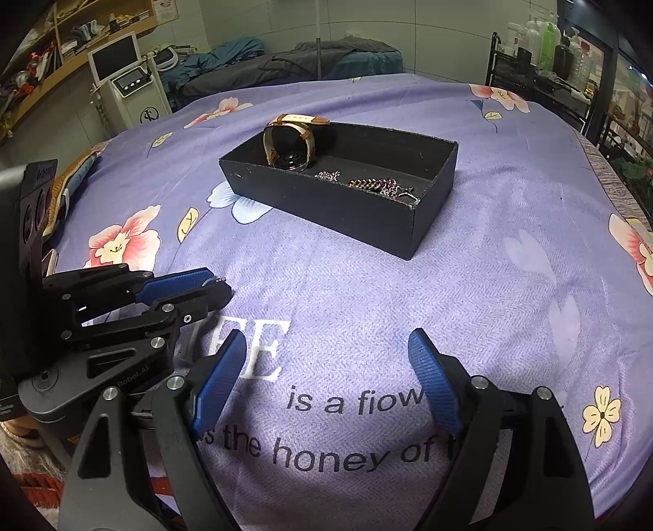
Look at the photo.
From where the picture was taken, the black box at pixel (x=346, y=209) is about 15.4 centimeters away.
From where the picture was taken, the spot at pixel (x=343, y=411) is about 9.7 centimeters away.
From where the picture was taken, the spot at pixel (x=494, y=357) is about 9.4 centimeters away.
From where the picture was taken, the spot at pixel (x=194, y=162) is about 31.3 centimeters away.
